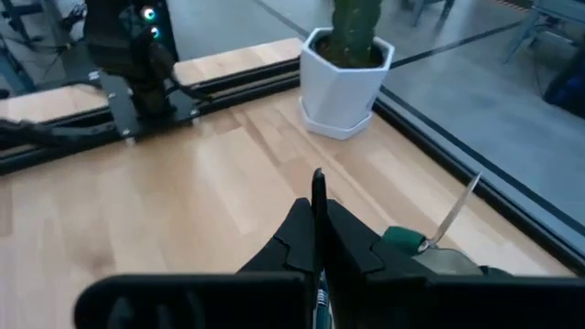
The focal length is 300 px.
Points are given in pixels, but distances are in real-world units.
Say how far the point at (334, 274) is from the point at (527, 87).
~302.0 centimetres.
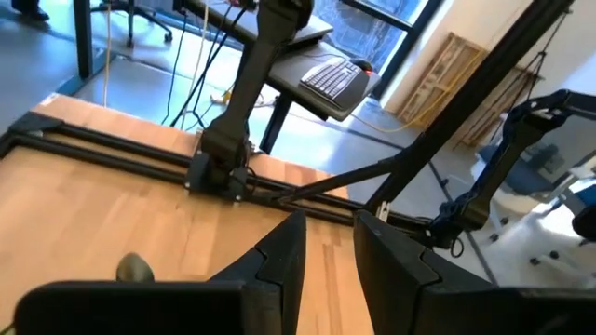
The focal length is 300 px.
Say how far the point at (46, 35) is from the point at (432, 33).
~324.4 centimetres.
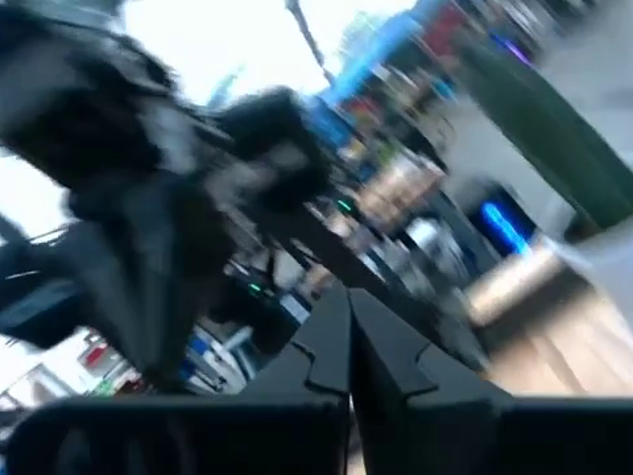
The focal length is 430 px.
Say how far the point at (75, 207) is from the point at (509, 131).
~38.2 centimetres.
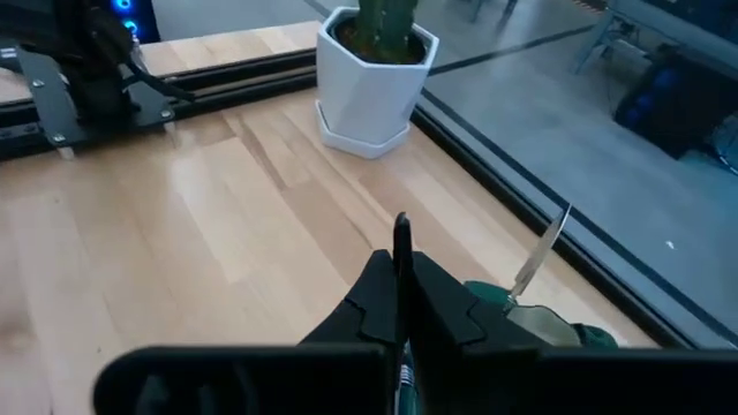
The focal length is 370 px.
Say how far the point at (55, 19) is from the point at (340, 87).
~26.1 centimetres.
